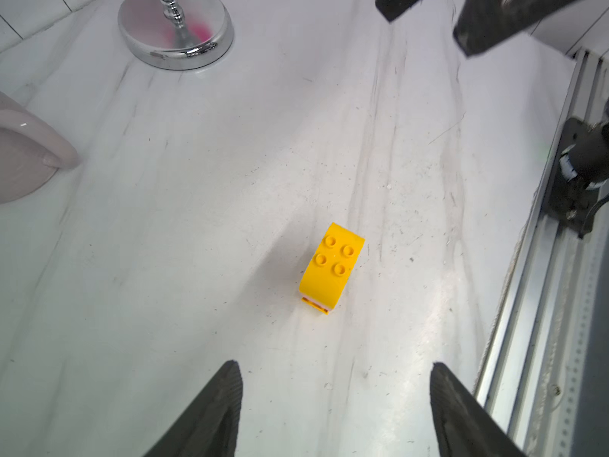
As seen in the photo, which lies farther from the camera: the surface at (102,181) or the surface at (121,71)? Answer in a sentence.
The surface at (121,71) is further away.
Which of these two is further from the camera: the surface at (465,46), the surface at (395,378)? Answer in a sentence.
My answer is the surface at (395,378).
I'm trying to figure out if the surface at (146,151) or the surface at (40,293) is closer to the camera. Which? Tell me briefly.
The surface at (40,293), by the look of it.
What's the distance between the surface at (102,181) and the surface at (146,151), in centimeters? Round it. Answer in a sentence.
It's about 5cm.
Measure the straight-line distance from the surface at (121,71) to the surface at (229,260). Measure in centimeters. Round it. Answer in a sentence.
It comes to 29cm.
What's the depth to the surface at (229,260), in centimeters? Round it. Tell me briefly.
Somewhere near 30cm.
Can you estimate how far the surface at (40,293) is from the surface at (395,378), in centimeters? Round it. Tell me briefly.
roughly 36cm
